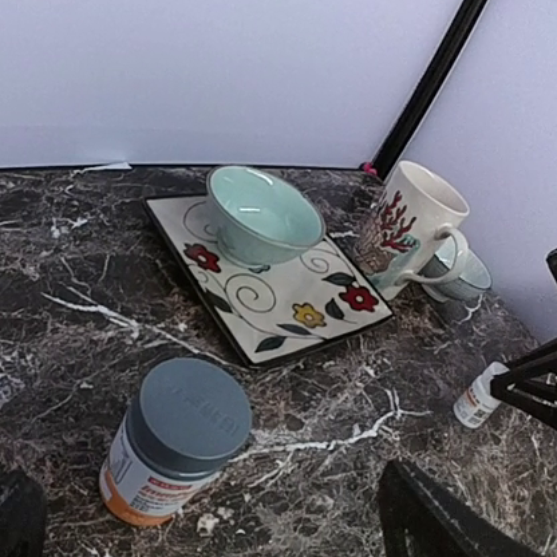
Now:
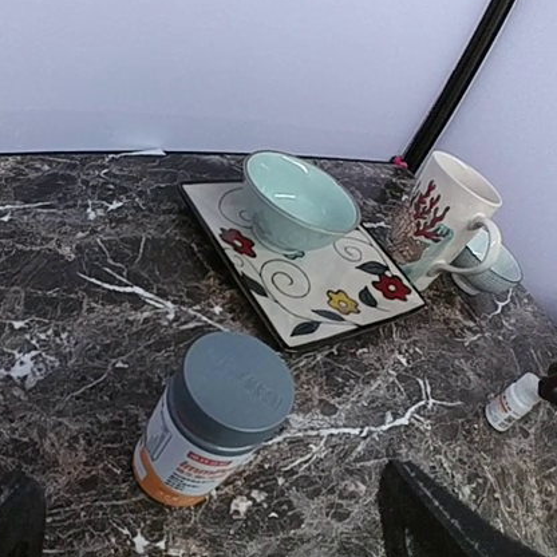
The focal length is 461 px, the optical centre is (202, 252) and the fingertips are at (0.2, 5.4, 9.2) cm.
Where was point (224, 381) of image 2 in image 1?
[180, 409]
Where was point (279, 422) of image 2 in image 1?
[243, 441]
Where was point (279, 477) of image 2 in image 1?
[245, 493]
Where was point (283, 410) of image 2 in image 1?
[239, 435]
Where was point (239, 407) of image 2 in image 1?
[195, 435]
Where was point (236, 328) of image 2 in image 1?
[201, 345]
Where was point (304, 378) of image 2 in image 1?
[270, 393]
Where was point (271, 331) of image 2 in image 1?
[235, 348]
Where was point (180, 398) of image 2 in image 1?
[137, 426]
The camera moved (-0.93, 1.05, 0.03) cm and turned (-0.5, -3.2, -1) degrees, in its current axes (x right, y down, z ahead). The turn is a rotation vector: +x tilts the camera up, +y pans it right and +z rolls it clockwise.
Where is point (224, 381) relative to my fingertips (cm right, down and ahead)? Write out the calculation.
In image 1: (180, 409)
Lens distortion: too large to triangulate
Estimated depth ≈ 18.6 cm
Right of the camera ≈ 0.9 cm
Down from the camera ≈ 5.4 cm
From the fingertips = (right, down, depth) - fingertips = (0.9, 5.4, 18.6) - (0.2, 5.4, 9.2) = (0.7, 0.0, 9.4) cm
Is that point where the fingertips would close? no
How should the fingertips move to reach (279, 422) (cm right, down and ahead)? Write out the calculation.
In image 1: (243, 441)
Lens distortion: too large to triangulate
Estimated depth ≈ 17.9 cm
Right of the camera ≈ 3.1 cm
Down from the camera ≈ 7.0 cm
From the fingertips = (right, down, depth) - fingertips = (3.1, 7.0, 17.9) - (0.2, 5.4, 9.2) = (2.9, 1.6, 8.7) cm
Is that point where the fingertips would close? no
